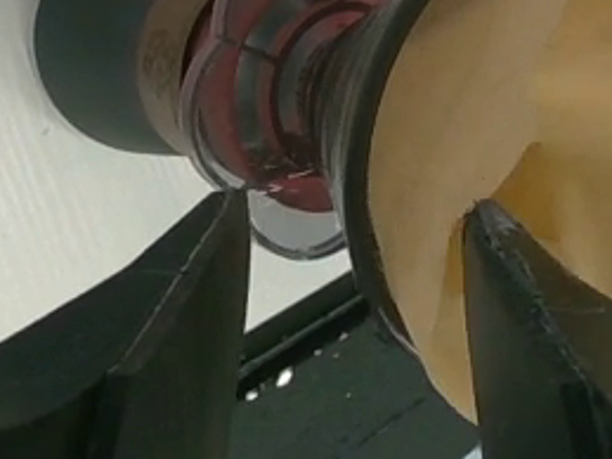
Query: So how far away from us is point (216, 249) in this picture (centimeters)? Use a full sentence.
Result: In this image, the depth of point (216, 249) is roughly 12.2 centimeters.
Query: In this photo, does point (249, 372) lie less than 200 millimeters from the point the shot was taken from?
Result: No.
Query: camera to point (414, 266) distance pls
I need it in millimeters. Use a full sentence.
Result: The distance between the lens and point (414, 266) is 174 millimeters.
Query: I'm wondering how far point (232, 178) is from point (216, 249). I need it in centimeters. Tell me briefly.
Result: Straight-line distance, point (216, 249) to point (232, 178): 12.5 centimeters.
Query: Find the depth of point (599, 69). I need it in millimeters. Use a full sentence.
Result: From where the picture was taken, point (599, 69) is about 167 millimeters away.
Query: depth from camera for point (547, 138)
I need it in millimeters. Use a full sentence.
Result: Point (547, 138) has a depth from the camera of 170 millimeters.
